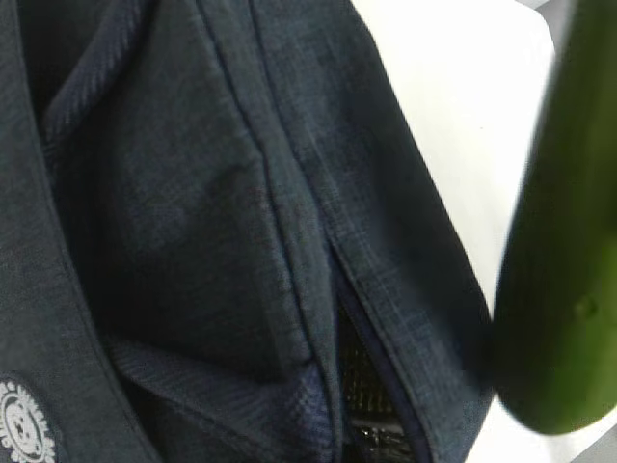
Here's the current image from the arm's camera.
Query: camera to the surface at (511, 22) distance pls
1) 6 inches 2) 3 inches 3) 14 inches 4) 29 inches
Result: 4
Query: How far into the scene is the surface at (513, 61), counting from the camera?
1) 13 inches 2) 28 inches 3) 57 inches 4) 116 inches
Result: 2
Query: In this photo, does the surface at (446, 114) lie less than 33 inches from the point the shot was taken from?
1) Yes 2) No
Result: 1
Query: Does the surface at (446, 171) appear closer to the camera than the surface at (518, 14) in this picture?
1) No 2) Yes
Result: 2
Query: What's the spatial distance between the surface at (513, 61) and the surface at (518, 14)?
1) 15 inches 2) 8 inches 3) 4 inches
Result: 3
